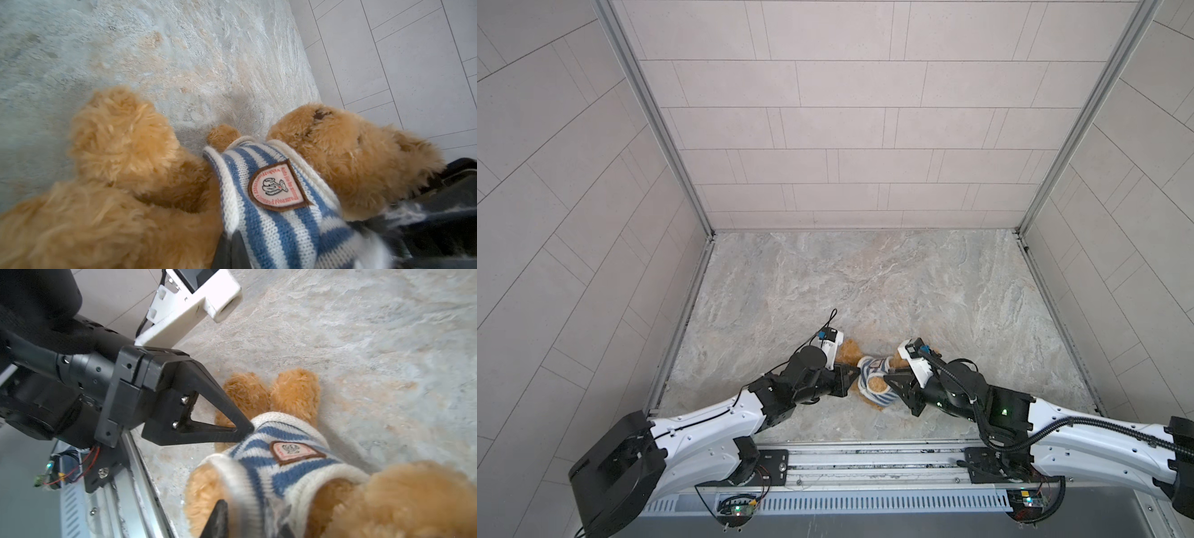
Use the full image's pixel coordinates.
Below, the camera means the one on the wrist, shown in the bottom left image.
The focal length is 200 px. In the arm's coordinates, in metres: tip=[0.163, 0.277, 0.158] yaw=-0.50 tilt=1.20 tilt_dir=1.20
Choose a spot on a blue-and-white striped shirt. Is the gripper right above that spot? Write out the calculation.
Blue-and-white striped shirt: pixel (292, 469)
Spot straight below the gripper: (239, 510)
Error right in the image ≈ 0.026 m
Error up in the image ≈ 0.020 m
Image right, in the arm's axes = (cos(yaw), sin(yaw)) = (cos(-0.50), sin(-0.50)) = (0.878, -0.479)
Image up, in the arm's axes = (-sin(yaw), cos(yaw)) = (0.479, 0.878)
Move = error right * image right + error up * image up = 0.026 * (0.878, -0.479) + 0.020 * (0.479, 0.878) = (0.032, 0.005) m
Goal = tip + move = (0.163, 0.277) + (0.032, 0.005) = (0.195, 0.282) m
Length of the move = sqrt(0.032^2 + 0.005^2) = 0.032 m
Lined up (within 0.02 m)? 0.032 >= 0.02, so no
